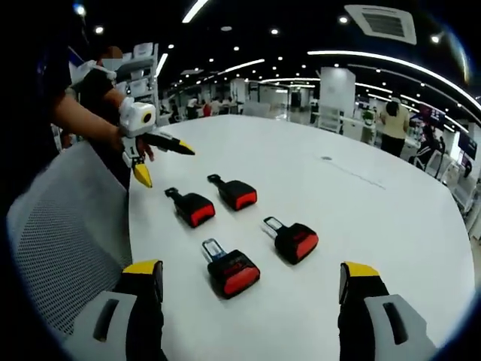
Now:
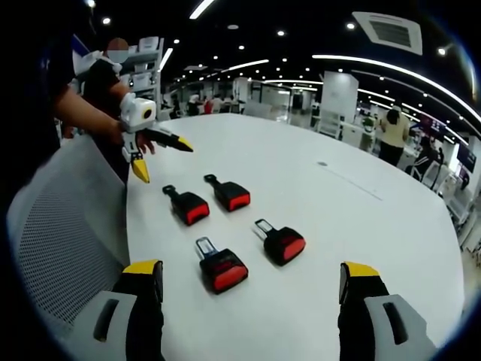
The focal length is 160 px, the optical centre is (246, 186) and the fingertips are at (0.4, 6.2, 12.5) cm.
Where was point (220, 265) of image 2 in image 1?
[230, 268]
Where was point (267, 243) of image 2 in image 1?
[277, 241]
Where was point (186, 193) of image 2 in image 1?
[190, 194]
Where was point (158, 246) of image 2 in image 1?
[164, 250]
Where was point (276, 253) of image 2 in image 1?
[288, 251]
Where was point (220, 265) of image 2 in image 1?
[230, 267]
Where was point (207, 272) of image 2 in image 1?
[216, 276]
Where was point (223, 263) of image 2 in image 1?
[233, 265]
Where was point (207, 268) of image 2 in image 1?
[216, 271]
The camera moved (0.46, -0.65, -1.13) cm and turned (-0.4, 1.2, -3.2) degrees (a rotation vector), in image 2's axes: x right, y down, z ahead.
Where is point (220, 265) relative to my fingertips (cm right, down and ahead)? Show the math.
Same point in image 1: (230, 268)
Lens distortion: small
Without the rotation = (230, 268) rotated by (0.4, -1.2, 3.2) degrees = (222, 266)
Shift in x = 222 - 220 = 2 px, too small to triangulate
Depth by eye ≈ 17.5 cm
Right of the camera ≈ -3.1 cm
Down from the camera ≈ 9.6 cm
From the fingertips = (right, down, depth) - fingertips = (-3.1, 9.6, 17.5) - (0.4, 6.2, 12.5) = (-3.5, 3.4, 5.0) cm
Would closing now pinch that exact spot? no
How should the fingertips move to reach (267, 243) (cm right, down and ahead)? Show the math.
Same point in image 1: (277, 241)
Lens distortion: small
Without the rotation = (277, 241) rotated by (0.4, -1.2, 3.2) degrees = (270, 241)
Shift in x = 270 - 267 = 3 px, too small to triangulate
Depth by eye ≈ 22.5 cm
Right of the camera ≈ 3.1 cm
Down from the camera ≈ 8.4 cm
From the fingertips = (right, down, depth) - fingertips = (3.1, 8.4, 22.5) - (0.4, 6.2, 12.5) = (2.7, 2.2, 10.0) cm
Would closing now pinch that exact spot? no
